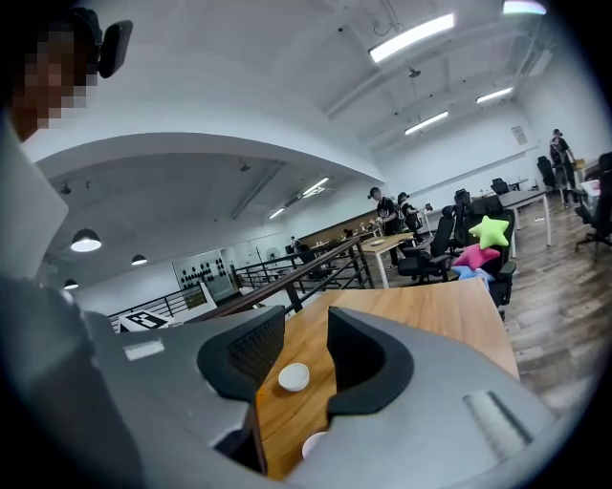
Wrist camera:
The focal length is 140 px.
Query: Estimate the true distance between the spot at pixel (x=343, y=301) and the spot at pixel (x=399, y=281).
Result: ~2.08 m.
Query: Estimate the true distance between the spot at pixel (x=415, y=146) and the spot at pixel (x=191, y=315).
Result: ~9.66 m.
Query: Estimate the true distance between the spot at pixel (x=297, y=278) and the spot at pixel (x=290, y=180).
Result: ~4.61 m.
Query: Which is closer to where the photo was taken from, the spot at pixel (x=415, y=146) or the spot at pixel (x=343, y=301)?
Result: The spot at pixel (x=343, y=301).
Query: between the spot at pixel (x=399, y=281) and the spot at pixel (x=265, y=244) which is further from camera
Result: The spot at pixel (x=265, y=244).
Query: I'm trying to figure out how much farther back the spot at pixel (x=290, y=180) is than the spot at pixel (x=297, y=278). Any idea?
Result: ~3.88 m.
Query: Say the depth of the spot at pixel (x=191, y=315).
Result: ~4.05 m.
